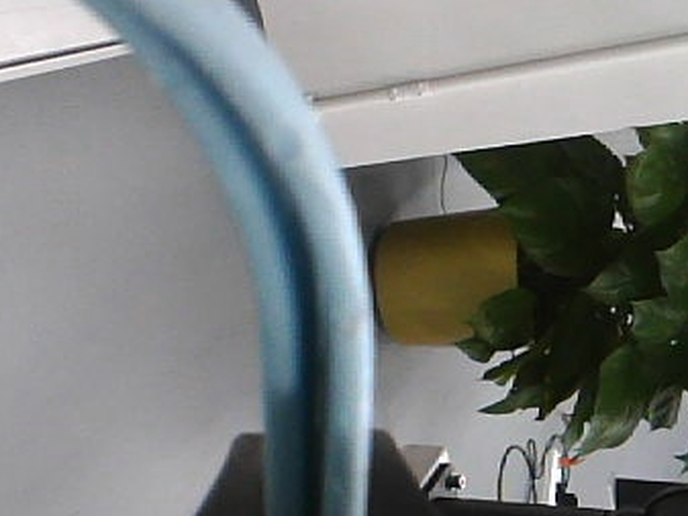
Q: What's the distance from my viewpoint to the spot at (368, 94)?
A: Approximately 1.655 m.
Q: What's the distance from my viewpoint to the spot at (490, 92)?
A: Approximately 1.560 m.
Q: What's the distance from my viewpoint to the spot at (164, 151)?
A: Approximately 1.522 m.
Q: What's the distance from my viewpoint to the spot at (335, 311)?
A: Approximately 0.089 m.
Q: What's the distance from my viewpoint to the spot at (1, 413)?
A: Approximately 1.208 m.
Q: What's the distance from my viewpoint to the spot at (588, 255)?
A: Approximately 1.837 m.
